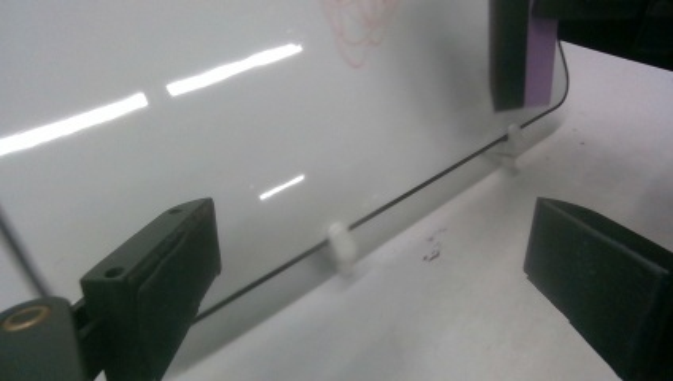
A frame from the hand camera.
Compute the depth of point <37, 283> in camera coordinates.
13.1 centimeters
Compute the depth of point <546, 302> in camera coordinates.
19.2 centimeters
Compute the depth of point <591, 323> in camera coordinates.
7.3 centimeters
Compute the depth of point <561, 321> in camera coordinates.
18.5 centimeters
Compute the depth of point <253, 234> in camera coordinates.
16.9 centimeters
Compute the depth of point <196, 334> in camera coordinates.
17.7 centimeters
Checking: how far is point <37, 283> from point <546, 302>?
24.4 centimeters
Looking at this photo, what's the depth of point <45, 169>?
13.3 centimeters
